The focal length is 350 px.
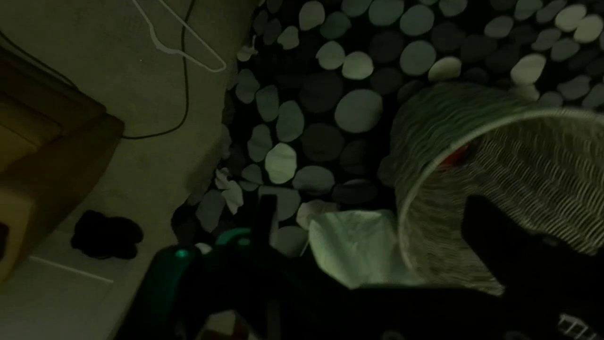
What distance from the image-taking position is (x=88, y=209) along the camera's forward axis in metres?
1.618

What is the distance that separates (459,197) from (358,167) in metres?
0.180

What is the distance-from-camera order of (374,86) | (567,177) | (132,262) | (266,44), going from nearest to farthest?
(567,177) < (374,86) < (266,44) < (132,262)

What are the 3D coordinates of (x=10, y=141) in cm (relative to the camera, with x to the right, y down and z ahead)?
(-78.6, -7.9, 93.0)

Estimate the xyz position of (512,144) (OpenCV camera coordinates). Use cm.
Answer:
(33.3, -4.3, 55.2)

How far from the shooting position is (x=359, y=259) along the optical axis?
453 mm

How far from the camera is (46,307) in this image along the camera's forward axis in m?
1.467

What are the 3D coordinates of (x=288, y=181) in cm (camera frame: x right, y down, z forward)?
(-3.0, 2.0, 68.8)

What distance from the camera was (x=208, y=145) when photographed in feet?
4.714

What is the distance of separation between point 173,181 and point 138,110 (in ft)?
1.104

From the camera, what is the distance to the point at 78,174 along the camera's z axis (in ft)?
3.718

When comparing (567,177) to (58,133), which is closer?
(567,177)

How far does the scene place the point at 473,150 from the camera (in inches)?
23.75

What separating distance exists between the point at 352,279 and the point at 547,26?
50.2 cm

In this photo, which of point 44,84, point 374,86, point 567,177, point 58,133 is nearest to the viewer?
point 567,177

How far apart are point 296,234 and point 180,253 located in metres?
0.625

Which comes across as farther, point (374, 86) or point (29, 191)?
point (29, 191)

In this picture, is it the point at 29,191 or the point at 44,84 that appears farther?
the point at 44,84

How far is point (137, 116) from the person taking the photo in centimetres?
138.2

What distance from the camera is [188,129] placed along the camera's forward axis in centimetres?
140.2

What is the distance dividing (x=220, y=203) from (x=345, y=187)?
0.354 m

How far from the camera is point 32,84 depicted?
3.877 ft

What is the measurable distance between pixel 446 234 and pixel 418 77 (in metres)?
0.260
